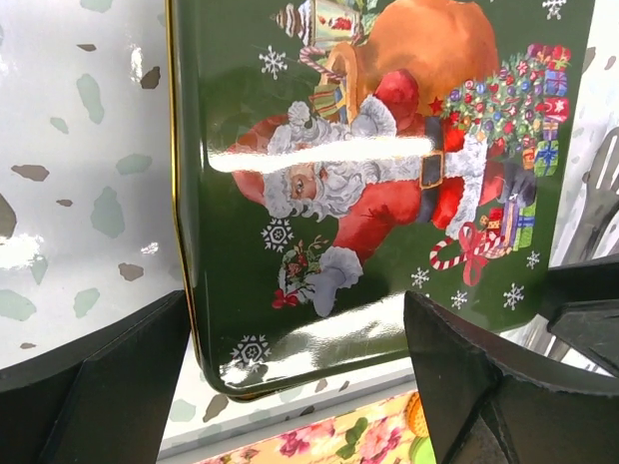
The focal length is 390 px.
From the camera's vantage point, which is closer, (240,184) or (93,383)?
(93,383)

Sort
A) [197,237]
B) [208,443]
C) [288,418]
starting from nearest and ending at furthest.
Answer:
[197,237] → [208,443] → [288,418]

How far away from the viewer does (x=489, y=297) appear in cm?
17.8

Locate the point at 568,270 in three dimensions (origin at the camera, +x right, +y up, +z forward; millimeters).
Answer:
(140, -21, 205)

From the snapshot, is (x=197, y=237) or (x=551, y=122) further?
(x=551, y=122)

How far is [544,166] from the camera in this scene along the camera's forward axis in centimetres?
17.2

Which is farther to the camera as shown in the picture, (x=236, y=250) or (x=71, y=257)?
(x=71, y=257)

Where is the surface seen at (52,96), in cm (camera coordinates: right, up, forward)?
(-9.5, 5.0, 14.5)

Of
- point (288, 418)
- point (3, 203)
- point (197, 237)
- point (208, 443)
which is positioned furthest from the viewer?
point (288, 418)

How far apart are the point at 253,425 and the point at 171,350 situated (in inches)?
5.81

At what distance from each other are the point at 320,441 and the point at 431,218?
0.657 ft

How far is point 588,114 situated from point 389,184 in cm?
25.8

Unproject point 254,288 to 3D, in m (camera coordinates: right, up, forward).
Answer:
(-0.019, -0.019, 0.131)

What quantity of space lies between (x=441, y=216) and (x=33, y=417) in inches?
5.50

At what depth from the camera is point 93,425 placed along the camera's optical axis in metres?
0.08

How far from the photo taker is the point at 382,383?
0.29m

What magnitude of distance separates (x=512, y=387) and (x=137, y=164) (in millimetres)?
157

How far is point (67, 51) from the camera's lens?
0.14 metres

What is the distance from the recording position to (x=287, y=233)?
0.13 metres

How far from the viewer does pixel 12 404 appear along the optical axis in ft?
0.20

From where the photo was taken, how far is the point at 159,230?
0.18m

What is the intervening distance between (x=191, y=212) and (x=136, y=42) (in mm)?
80

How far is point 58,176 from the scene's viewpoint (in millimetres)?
154
